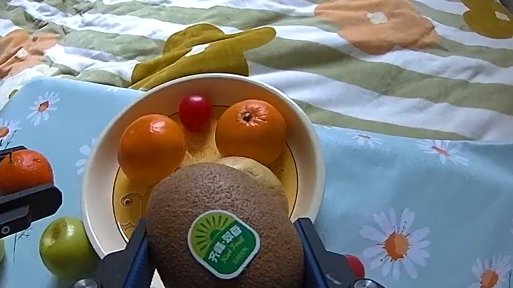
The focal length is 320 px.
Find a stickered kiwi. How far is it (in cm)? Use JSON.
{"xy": [227, 248], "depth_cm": 8.9}
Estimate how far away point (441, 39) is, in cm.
55.8
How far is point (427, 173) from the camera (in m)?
0.243
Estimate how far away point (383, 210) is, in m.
0.235
